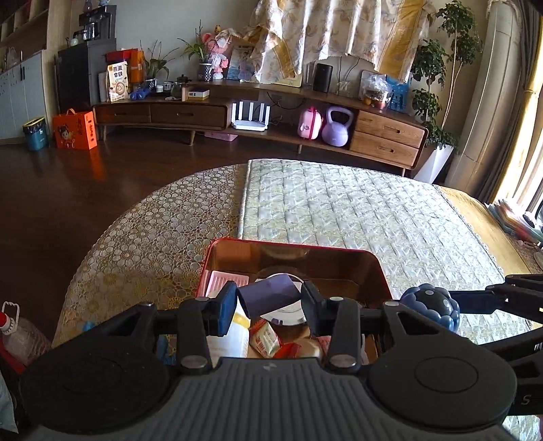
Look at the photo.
From the lens, the spot at (x=93, y=59) is about 1.29 m away.
From the lens, the spot at (x=169, y=55) is about 1.55 m away.
From the lens, the spot at (x=187, y=163) is about 1.52 m away.
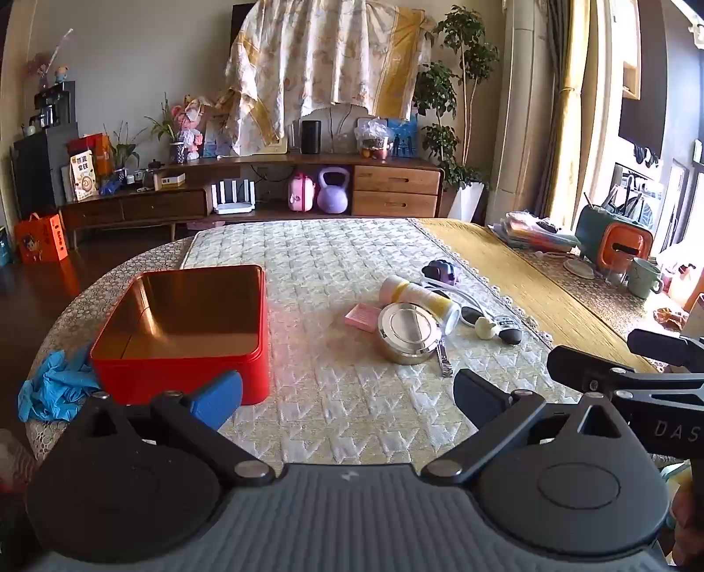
From the lens, the spot at (x=426, y=363) is about 0.36 m away.
From the lens, the spot at (x=460, y=82) is about 1.59 m away.
From the lens, the spot at (x=342, y=24) is about 1.42 m away.
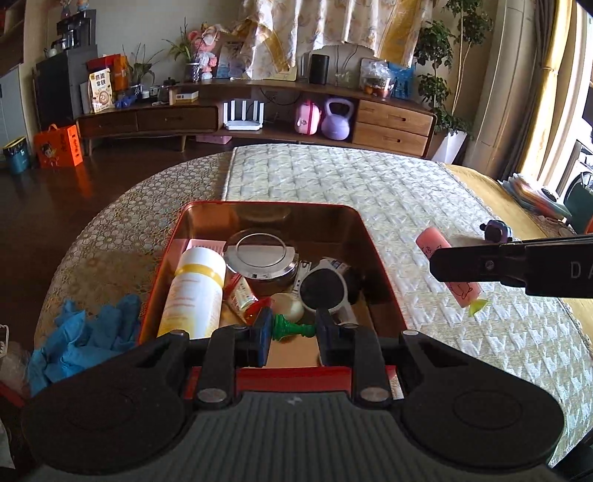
From the lens, the spot at (x=233, y=63) is about 1.52 m away.
From the lens, the spot at (x=378, y=25) is about 1.25 m away.
From the lens, the spot at (x=296, y=343) is about 0.22 m away.
